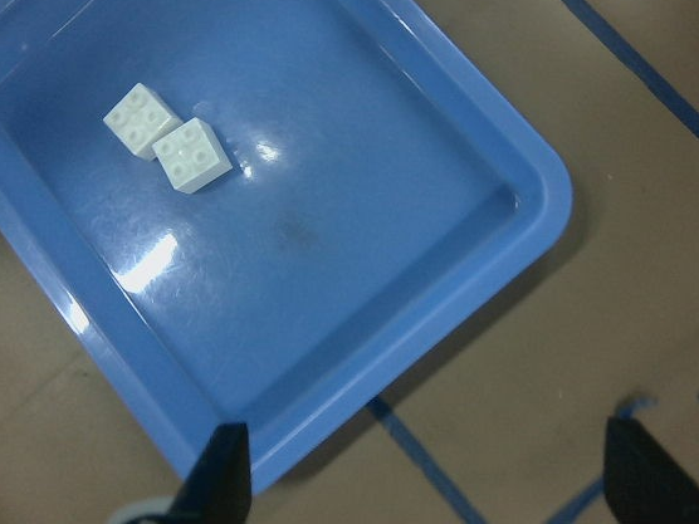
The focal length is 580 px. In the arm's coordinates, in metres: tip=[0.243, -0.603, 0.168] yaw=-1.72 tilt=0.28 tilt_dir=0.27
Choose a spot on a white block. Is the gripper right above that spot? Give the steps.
White block: pixel (192, 158)
Going straight down, the gripper lands at: (441, 369)
Offset right in the picture ≈ -0.139 m
Offset up in the picture ≈ 0.122 m
Picture right, in the arm's axes = (cos(yaw), sin(yaw)) = (cos(-1.72), sin(-1.72)) = (-0.149, -0.989)
Picture up, in the arm's axes = (-sin(yaw), cos(yaw)) = (0.989, -0.149)
Move = offset right × picture right + offset up × picture up = -0.139 × (-0.149, -0.989) + 0.122 × (0.989, -0.149) = (0.141, 0.119) m
Goal = tip + move = (0.243, -0.603) + (0.141, 0.119) = (0.384, -0.484) m
Distance to move = √(0.141² + 0.119²) = 0.185 m
Lined up (within 0.02 m)? 0.185 ≥ 0.02, so no
